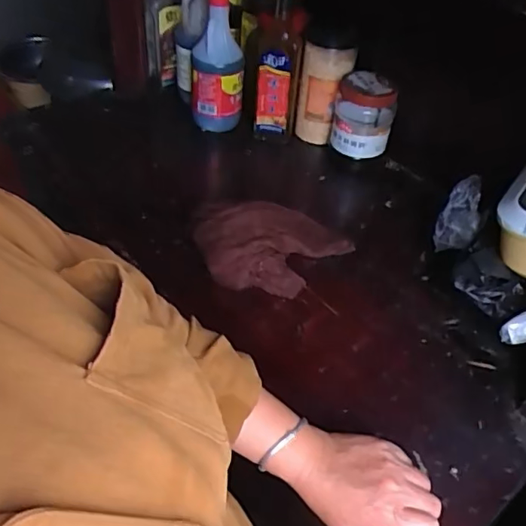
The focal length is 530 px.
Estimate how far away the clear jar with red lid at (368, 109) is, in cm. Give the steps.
Edge pixels: (362, 70), (362, 159)
Physical span ≈ 14.5 cm
Apparent span = 159 − 70 = 89 px
Depth = focal length × physical span ÷ apparent span = 530 × 14.5 ÷ 89 = 86.3 cm
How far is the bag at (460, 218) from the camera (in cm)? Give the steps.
Edge pixels: (473, 174), (458, 249)
Physical span ≈ 9.7 cm
Apparent span = √((473 − 458)² + (249 − 174)²) = 76 px
Depth = focal length × physical span ÷ apparent span = 530 × 9.7 ÷ 76 = 67.6 cm
